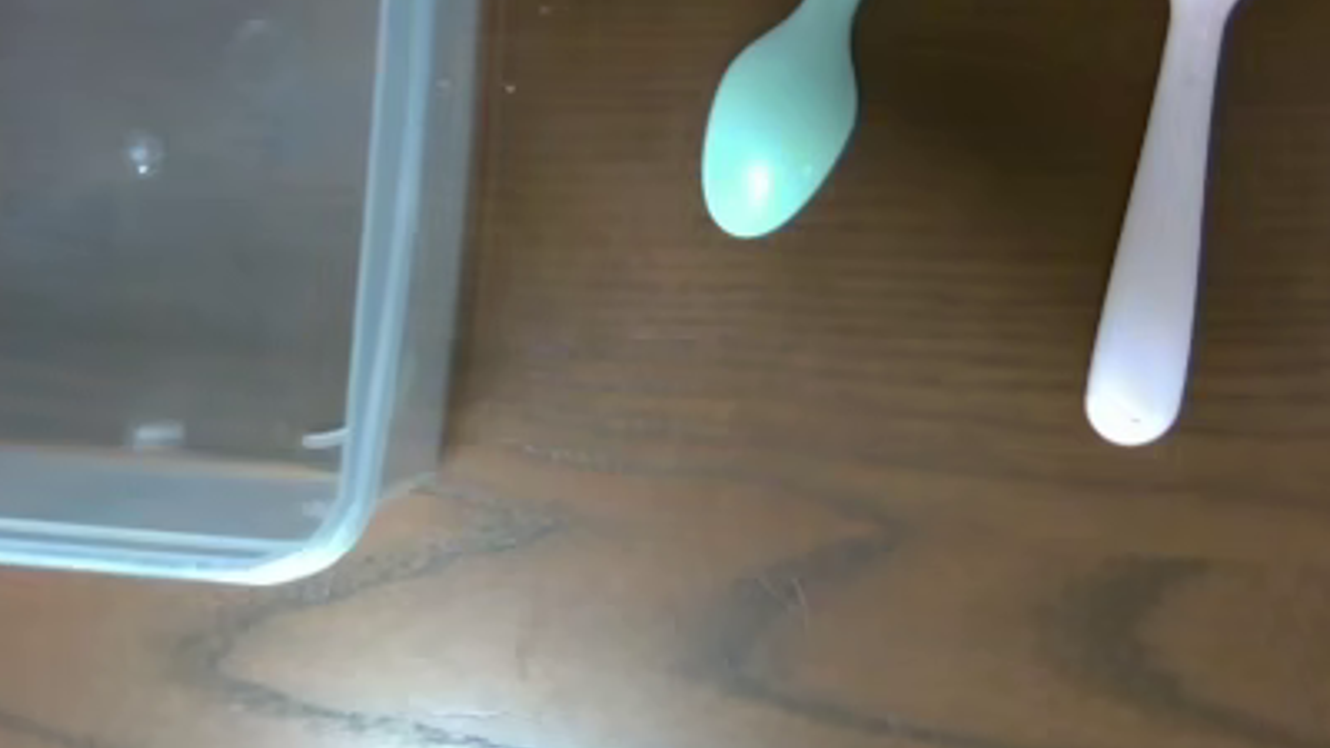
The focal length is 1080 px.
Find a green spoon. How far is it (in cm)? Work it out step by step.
Position in the image: (789, 91)
Edge pixels: (753, 43), (857, 95)
Size in the image = sqrt((857 - 753)**2 + (95 - 43)**2) = 116 px
Physical size ~ 2.8 cm
Distance = focal length * physical size / size in the image = 1080 * 2.8 / 116 = 26.1 cm
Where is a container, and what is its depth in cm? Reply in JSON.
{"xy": [11, 167], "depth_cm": 28.4}
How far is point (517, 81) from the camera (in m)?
0.271
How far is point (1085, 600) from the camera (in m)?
0.269
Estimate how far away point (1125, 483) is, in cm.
26.6
